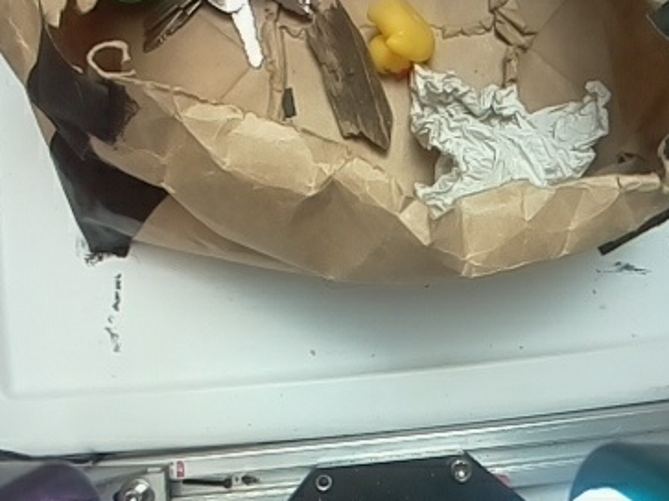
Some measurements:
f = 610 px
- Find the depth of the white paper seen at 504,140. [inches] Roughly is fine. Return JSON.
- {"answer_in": 10}
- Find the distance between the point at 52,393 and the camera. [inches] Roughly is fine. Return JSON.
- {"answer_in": 11}
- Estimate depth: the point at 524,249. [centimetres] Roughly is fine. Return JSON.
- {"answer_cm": 20}
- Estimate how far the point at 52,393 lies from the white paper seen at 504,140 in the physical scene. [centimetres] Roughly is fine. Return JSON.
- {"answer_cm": 23}
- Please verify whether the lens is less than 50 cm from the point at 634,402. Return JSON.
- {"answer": true}
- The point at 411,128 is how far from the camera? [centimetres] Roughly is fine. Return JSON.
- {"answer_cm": 29}
